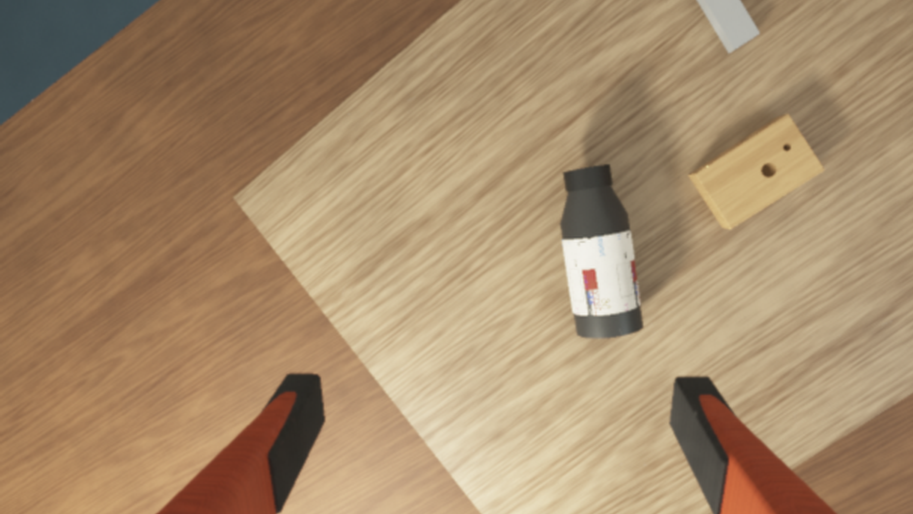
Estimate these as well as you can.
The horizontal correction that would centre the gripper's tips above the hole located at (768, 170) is 170 mm.
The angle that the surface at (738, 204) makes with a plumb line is 90°.
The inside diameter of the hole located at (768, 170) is 9 mm.
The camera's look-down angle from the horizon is 79°.
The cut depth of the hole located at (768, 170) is 10 mm.
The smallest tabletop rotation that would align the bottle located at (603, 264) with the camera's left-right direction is 80°.
